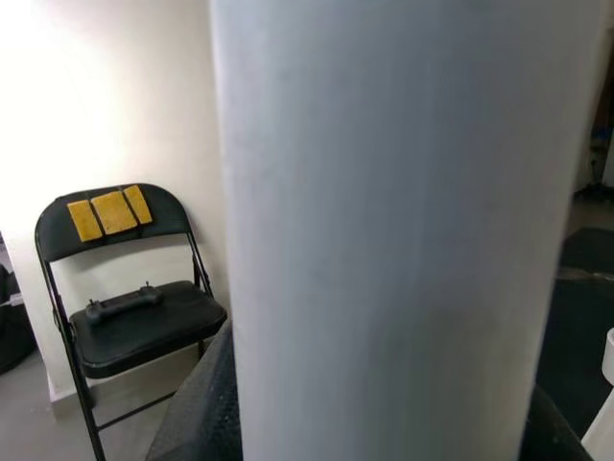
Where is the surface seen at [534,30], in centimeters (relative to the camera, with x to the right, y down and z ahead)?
(2.5, -2.2, 4.3)

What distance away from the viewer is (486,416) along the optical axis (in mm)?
61

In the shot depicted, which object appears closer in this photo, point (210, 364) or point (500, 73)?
point (500, 73)

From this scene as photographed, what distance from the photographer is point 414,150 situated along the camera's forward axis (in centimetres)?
4.7

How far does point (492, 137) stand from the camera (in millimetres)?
47

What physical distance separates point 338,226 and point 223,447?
4.1 centimetres

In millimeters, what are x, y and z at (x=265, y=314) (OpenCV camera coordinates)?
(-7, 13, 59)

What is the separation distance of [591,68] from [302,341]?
5.3 centimetres

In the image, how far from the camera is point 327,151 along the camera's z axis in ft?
0.159

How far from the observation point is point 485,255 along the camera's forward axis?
5.2 centimetres

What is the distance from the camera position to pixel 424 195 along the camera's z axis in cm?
4.9

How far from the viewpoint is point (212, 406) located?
2.58 inches

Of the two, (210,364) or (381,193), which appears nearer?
(381,193)

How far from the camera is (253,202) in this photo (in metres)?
0.055

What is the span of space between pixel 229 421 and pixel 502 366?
4.5cm

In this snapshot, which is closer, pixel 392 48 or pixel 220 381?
pixel 392 48

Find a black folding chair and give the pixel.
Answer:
[124, 288]
